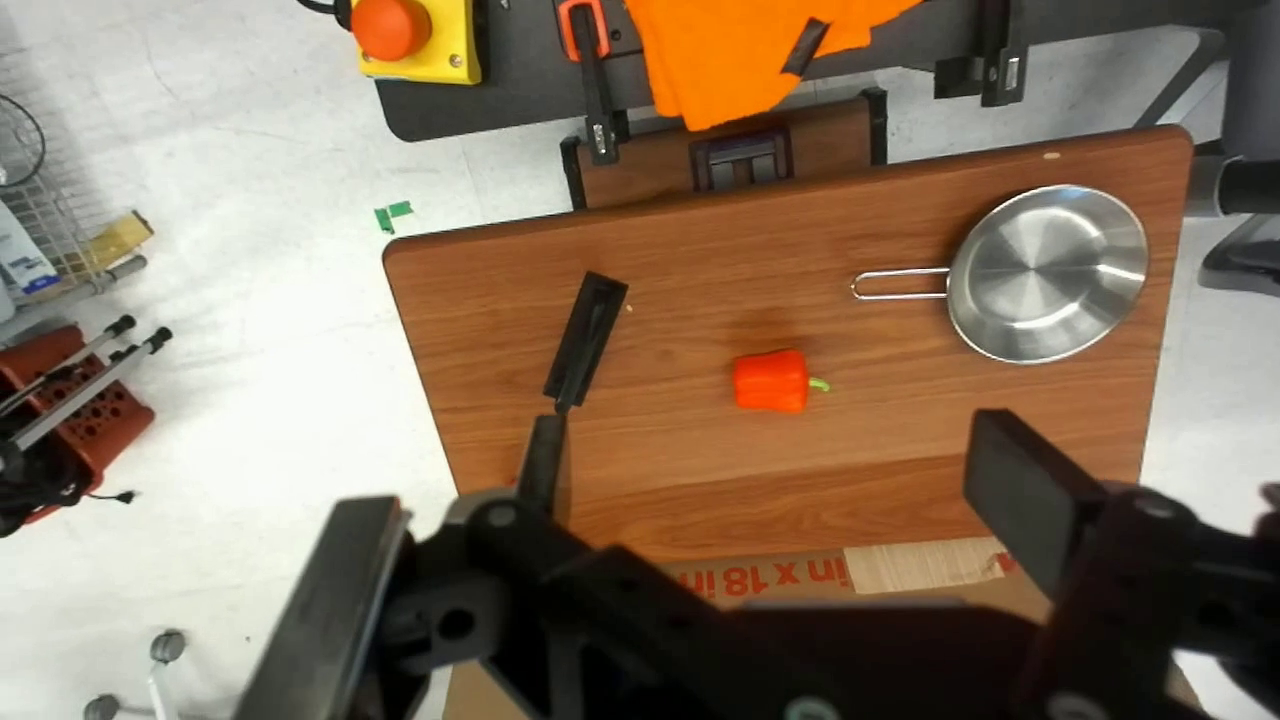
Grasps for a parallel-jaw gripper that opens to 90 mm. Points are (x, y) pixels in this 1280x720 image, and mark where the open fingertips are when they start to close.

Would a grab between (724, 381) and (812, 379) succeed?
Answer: Yes

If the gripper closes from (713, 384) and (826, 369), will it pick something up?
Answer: Yes

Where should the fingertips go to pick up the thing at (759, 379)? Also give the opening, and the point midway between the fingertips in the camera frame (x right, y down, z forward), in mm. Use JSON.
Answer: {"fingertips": [[768, 328], [775, 415]], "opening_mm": 80, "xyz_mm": [106, 11, 585]}

